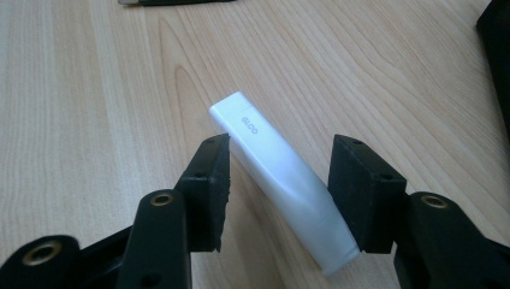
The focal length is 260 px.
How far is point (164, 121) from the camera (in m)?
0.145
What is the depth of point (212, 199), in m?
0.072
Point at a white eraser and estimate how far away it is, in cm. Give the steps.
Location: (292, 187)
Edge pixels: (266, 194), (306, 164)
Apparent span = sqrt((306 - 266)**2 + (194 - 164)**2) = 50 px
True span ~ 2.2 cm
Distance from the camera = focal length * true span / apparent span = 260 * 2.2 / 50 = 11.4 cm
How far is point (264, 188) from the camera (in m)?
0.119
